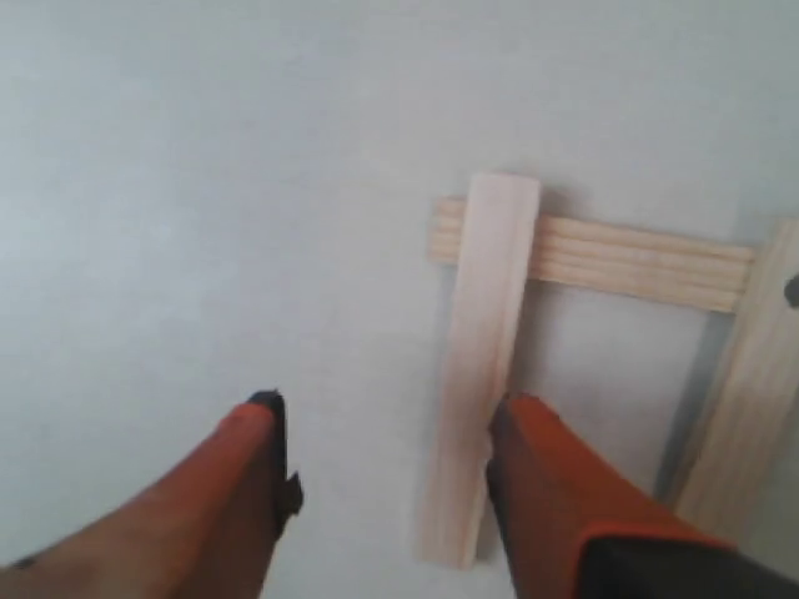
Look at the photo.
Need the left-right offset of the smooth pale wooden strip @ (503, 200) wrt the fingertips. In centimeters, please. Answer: Right 2.7 cm
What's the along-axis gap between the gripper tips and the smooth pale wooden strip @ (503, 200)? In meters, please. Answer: About 0.046 m
